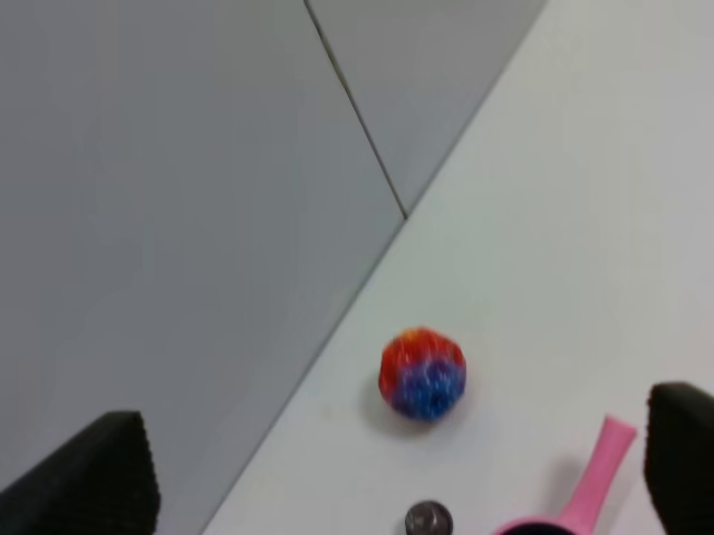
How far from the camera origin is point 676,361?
1.568 ft

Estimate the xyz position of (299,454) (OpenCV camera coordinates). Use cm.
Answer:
(-4.4, 14.8, 52.7)

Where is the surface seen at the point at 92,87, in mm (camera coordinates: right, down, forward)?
(-143, -95, 371)

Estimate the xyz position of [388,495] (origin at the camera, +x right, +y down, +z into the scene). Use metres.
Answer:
(0.023, 0.167, 0.489)

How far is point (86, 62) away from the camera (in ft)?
1.197

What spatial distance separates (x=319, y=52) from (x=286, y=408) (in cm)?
28.0

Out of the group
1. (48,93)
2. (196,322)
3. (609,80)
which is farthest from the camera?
(609,80)

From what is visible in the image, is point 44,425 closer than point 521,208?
Yes

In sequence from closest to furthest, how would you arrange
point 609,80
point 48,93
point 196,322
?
point 48,93
point 196,322
point 609,80

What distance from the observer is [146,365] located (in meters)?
0.451

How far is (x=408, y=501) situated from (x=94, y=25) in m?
0.363

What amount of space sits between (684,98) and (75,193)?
1.646ft

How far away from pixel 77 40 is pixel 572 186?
402mm

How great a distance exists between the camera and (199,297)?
47.0cm

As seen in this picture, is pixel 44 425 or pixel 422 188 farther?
pixel 422 188

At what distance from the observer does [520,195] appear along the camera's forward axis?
59.4 cm

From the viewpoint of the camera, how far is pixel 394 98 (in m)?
0.566

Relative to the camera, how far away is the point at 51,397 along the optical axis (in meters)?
0.405

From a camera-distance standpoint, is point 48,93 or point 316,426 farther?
point 316,426

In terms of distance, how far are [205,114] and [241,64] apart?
0.042m

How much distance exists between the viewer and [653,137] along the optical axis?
584mm

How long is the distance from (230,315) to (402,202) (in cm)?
20.3

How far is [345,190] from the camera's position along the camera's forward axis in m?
0.556
